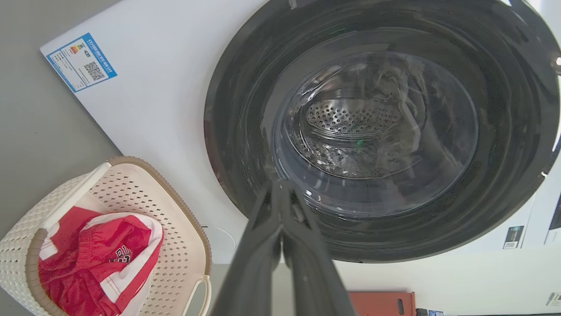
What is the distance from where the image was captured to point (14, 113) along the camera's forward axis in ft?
1.303

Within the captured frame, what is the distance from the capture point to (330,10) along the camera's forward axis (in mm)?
304

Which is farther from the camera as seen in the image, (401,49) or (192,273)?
(192,273)

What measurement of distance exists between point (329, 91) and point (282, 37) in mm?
119

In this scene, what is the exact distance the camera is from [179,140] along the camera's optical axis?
1.606 feet

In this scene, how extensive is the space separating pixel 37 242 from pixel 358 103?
0.440 metres

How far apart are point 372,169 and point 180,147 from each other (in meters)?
0.352

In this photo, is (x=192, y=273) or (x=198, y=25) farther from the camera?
(x=192, y=273)

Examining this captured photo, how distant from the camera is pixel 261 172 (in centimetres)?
48.1

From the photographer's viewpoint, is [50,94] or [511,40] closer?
[511,40]

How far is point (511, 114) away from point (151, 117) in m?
0.536

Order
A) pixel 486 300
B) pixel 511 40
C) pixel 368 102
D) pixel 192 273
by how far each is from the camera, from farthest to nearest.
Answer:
pixel 486 300 → pixel 192 273 → pixel 368 102 → pixel 511 40

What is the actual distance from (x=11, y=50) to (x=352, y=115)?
543 mm

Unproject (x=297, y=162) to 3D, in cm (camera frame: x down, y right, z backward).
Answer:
(0.7, 3.0, -49.5)

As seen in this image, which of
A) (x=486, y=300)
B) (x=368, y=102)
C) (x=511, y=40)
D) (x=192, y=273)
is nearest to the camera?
(x=511, y=40)

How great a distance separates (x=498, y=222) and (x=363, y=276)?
0.981m

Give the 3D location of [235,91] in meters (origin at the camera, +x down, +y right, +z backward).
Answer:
(-0.096, -0.065, -0.389)

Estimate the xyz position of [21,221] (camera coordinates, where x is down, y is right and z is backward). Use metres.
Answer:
(0.083, -0.337, -0.347)

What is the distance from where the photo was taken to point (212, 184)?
54.6 cm

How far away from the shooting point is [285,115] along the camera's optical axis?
437 millimetres

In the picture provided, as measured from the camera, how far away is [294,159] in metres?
0.490

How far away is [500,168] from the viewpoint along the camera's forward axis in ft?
1.251

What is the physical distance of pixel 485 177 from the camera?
0.399m
